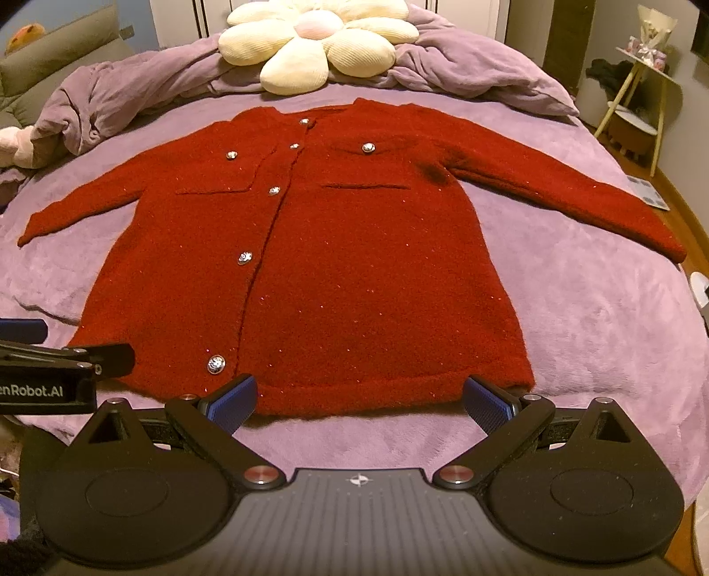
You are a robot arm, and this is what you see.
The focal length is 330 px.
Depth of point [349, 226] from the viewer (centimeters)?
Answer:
It's roughly 34.2 cm from the lens.
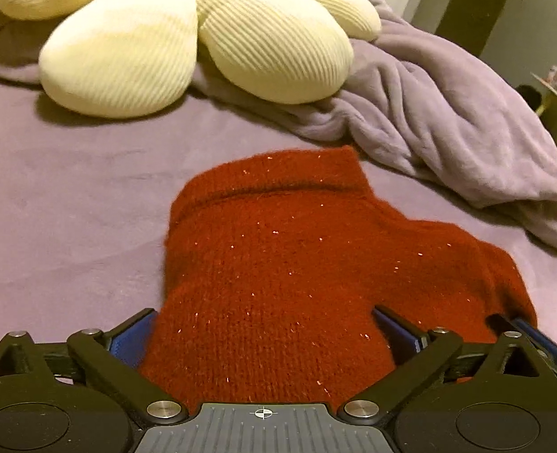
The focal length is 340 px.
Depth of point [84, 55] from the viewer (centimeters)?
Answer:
It's roughly 24.0 cm from the lens.
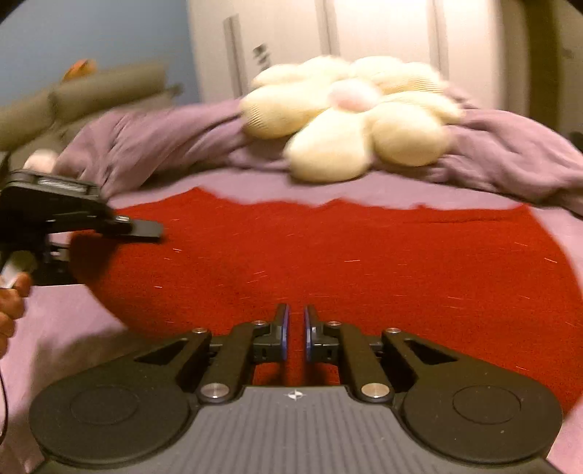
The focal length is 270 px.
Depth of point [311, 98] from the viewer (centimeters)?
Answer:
It's roughly 56.2 cm from the lens.
